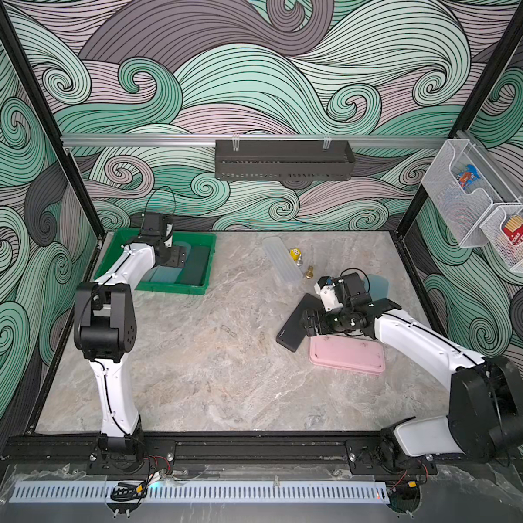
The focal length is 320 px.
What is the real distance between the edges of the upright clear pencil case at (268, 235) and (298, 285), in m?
0.231
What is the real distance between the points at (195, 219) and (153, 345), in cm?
51.1
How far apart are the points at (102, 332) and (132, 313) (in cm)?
5.7
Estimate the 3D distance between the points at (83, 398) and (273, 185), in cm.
88.1
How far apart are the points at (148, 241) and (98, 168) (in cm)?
50.6
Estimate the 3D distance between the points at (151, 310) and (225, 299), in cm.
24.0
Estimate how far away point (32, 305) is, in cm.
87.1
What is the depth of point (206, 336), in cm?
95.7
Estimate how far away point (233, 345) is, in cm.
93.6
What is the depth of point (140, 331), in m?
0.976
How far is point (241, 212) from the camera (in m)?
1.214
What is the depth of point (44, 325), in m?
0.926
